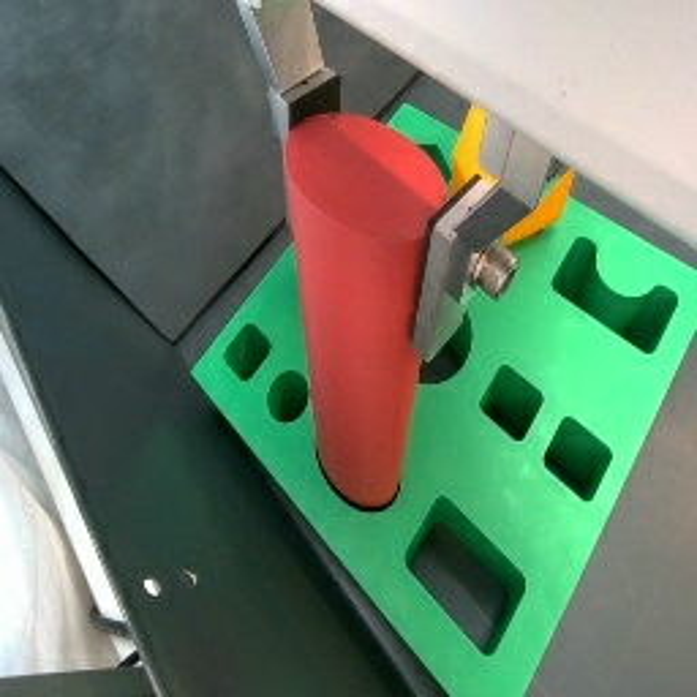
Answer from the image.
Who's farther from the camera here, the spot at pixel 510,417 or the spot at pixel 374,502?
Answer: The spot at pixel 510,417
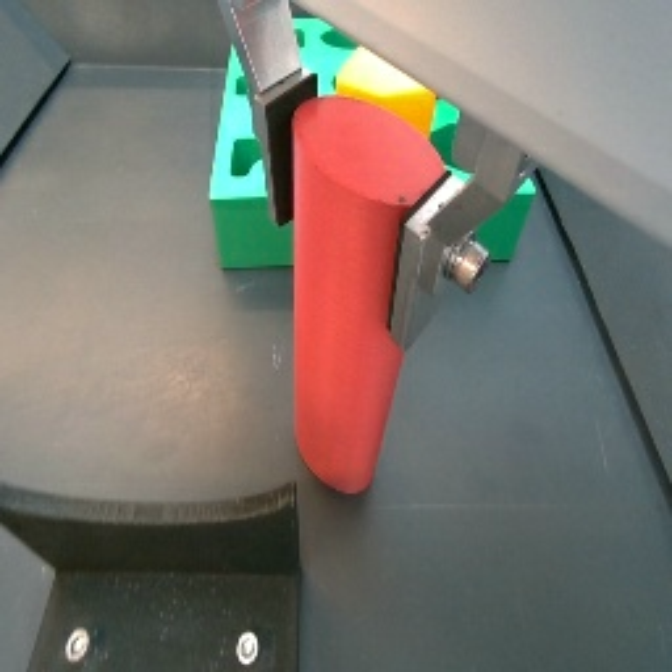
Who's farther from the camera here, the spot at pixel 594,584 or the spot at pixel 72,426?
Answer: The spot at pixel 72,426
